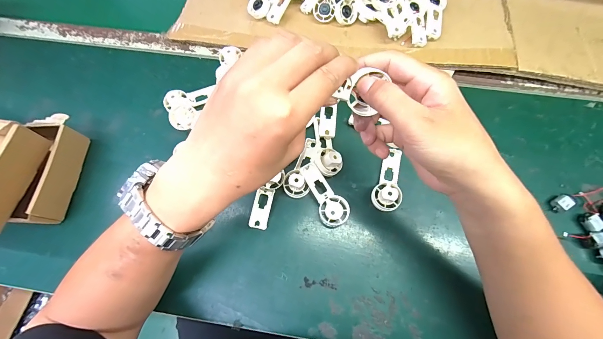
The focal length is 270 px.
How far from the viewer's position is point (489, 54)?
0.42 metres

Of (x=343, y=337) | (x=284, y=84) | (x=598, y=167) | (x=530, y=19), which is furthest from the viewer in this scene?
(x=530, y=19)

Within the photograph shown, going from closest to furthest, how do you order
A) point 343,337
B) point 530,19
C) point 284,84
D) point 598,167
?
1. point 284,84
2. point 343,337
3. point 598,167
4. point 530,19

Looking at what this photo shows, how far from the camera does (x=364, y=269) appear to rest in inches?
14.01

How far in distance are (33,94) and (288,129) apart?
0.55 m

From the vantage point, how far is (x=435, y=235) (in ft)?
1.20

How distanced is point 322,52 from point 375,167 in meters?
0.25

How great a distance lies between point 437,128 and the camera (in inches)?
7.53

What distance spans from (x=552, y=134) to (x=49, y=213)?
0.73 m

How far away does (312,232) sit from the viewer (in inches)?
14.61

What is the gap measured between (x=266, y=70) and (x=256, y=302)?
29.5cm

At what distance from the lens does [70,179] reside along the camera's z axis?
0.38 metres

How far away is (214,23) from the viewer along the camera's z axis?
0.49 metres

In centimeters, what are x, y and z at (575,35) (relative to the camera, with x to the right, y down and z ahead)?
(45.9, -22.5, 44.7)

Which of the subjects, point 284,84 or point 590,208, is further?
point 590,208

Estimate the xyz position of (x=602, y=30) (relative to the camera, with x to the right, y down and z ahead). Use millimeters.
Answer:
(510, -235, 453)

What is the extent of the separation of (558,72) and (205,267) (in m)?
0.59

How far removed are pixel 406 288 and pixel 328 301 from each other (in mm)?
103

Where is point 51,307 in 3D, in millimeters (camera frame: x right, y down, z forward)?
(-234, 130, 251)

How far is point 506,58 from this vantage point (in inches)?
16.30

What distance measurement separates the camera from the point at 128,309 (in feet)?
0.84

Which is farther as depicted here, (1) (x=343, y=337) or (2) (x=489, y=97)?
(2) (x=489, y=97)

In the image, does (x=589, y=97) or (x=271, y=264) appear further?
(x=589, y=97)
